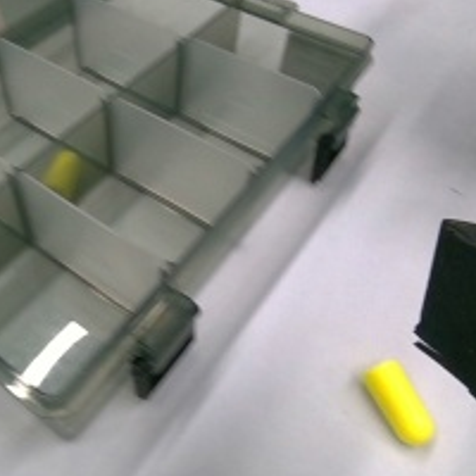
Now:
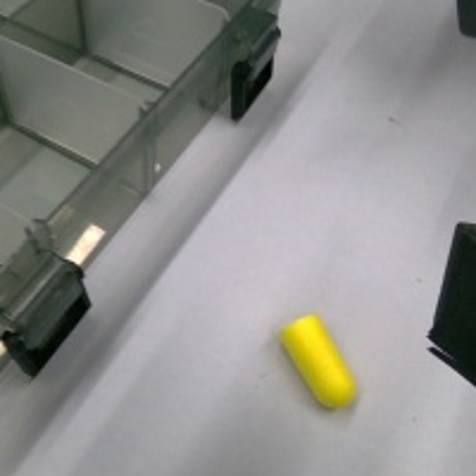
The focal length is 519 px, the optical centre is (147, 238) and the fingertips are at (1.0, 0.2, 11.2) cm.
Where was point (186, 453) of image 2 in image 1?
out of view
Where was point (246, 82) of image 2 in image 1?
[327, 150]
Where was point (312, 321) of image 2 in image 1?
[393, 365]
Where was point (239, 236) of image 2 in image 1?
[320, 287]
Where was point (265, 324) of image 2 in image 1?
[347, 367]
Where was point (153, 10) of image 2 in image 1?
[248, 84]
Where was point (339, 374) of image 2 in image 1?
[418, 416]
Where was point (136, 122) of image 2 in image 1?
[246, 184]
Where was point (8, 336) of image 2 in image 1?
[139, 361]
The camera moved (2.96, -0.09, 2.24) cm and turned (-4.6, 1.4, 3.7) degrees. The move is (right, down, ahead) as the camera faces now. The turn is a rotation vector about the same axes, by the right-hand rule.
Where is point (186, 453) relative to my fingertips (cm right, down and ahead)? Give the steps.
In image 1: out of view, so can't triangulate
Estimated depth: about 13.6 cm
Right of the camera = (x - centre x) * depth / focal length = (186 - 147) * 13.6 / 519 = 1.0 cm
Down from the camera = (y - centre y) * depth / focal length = (453 - 238) * 13.6 / 519 = 5.6 cm
From the fingertips = (right, down, depth) - fingertips = (1.0, 5.6, 13.6) - (1.0, 0.2, 11.2) = (0.0, 5.4, 2.4) cm
Between the fingers? no
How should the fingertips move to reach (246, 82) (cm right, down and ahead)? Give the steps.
In image 1: (327, 150)
Lens distortion: small
Without the rotation = (327, 150) rotated by (4.6, -1.4, -3.7) degrees = (309, 96)
Parallax in x = 309 - 246 = 63 px
Pixels from centre = 309 - 147 = 162 px
Depth = (focal length * move right - pixels from centre * move ahead) / parallax = (519 * 2.96 - 162 * 2.24) / 63 = (1536.24 - 362.88) / 63 = 1173.36 / 63 = 18.6 cm
Right of the camera = (x - centre x) * depth / focal length = (246 - 147) * 18.6 / 519 = 3.5 cm
Down from the camera = (y - centre y) * depth / focal length = (82 - 238) * 18.6 / 519 = -5.6 cm
From the fingertips = (right, down, depth) - fingertips = (3.5, -5.6, 18.6) - (1.0, 0.2, 11.2) = (2.5, -5.8, 7.4) cm
Between the fingers? no
